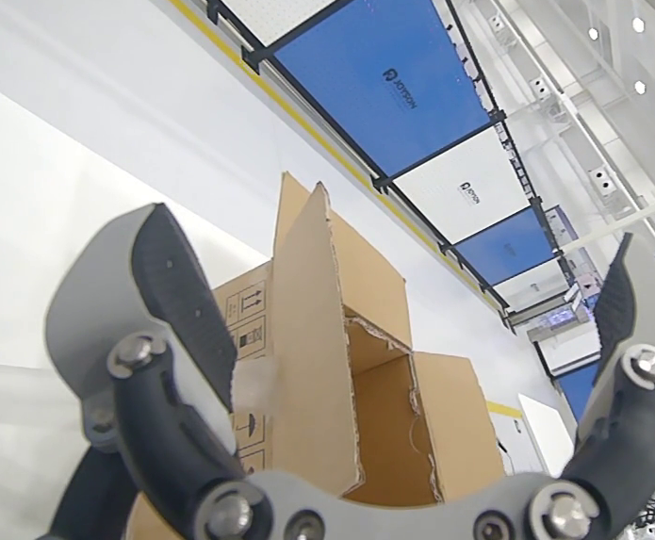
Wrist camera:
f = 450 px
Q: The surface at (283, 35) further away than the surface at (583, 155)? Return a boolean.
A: false
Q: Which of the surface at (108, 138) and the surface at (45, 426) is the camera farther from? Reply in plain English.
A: The surface at (108, 138), I'd say.
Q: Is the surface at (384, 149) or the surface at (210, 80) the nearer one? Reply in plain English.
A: Going with the surface at (210, 80).
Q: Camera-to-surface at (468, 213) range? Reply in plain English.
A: Approximately 4.03 m.
